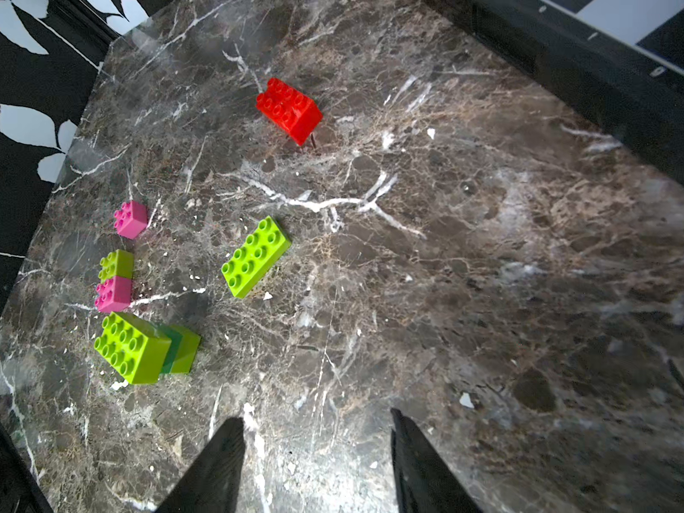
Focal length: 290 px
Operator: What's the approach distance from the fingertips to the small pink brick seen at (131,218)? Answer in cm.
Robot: 26.9 cm along the approach axis.
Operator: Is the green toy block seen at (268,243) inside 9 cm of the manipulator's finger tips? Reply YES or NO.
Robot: NO
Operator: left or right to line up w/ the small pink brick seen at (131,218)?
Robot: I'd say left.
